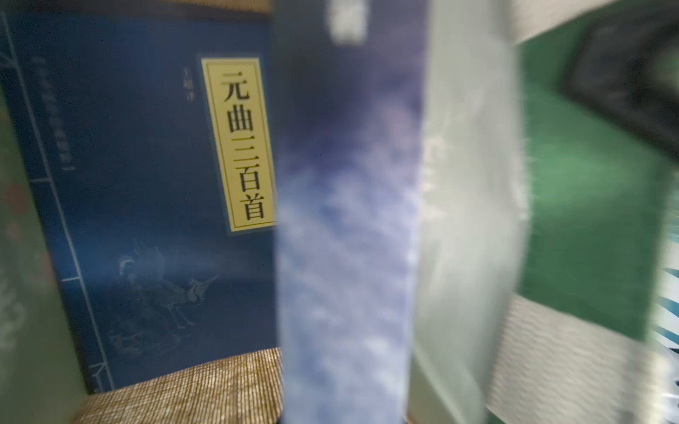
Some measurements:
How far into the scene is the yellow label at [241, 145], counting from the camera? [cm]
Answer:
14.1
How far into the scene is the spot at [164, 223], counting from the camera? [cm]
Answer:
13.5
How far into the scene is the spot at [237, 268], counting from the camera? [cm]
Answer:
15.1
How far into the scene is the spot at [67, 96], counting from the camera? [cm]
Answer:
11.5
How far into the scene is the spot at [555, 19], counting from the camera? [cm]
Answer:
5.7
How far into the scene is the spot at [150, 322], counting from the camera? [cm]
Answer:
14.1
